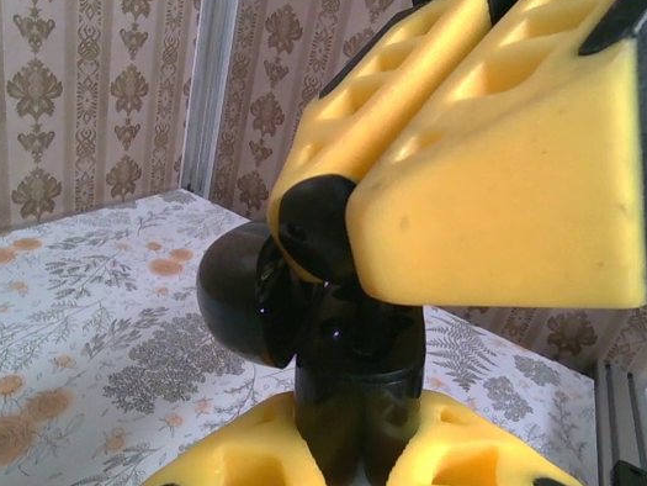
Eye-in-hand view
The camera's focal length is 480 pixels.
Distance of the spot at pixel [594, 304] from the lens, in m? 0.060
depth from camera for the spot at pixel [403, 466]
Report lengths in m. 0.062
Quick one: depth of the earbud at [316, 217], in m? 0.065
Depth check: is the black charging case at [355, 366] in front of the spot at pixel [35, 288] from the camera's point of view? yep
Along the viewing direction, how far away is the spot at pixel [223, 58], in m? 0.807
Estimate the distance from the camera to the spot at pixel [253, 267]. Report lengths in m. 0.070
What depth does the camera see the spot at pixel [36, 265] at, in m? 0.549
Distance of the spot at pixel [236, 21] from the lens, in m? 0.788
